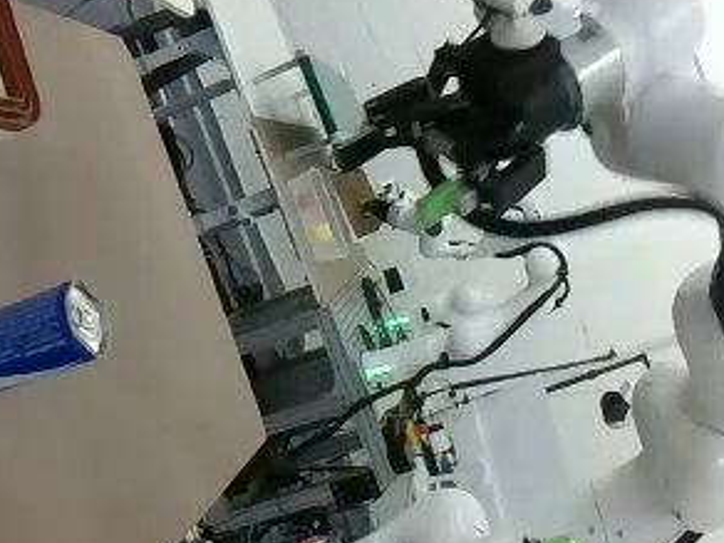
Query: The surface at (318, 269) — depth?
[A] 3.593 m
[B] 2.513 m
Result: B
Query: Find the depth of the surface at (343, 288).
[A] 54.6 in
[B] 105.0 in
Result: B
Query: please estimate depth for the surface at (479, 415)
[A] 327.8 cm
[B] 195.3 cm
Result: A
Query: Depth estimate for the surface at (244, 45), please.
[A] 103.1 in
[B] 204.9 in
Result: A
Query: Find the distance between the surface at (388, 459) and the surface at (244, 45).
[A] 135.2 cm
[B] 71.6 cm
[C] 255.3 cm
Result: A
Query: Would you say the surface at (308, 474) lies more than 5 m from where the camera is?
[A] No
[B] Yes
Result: A
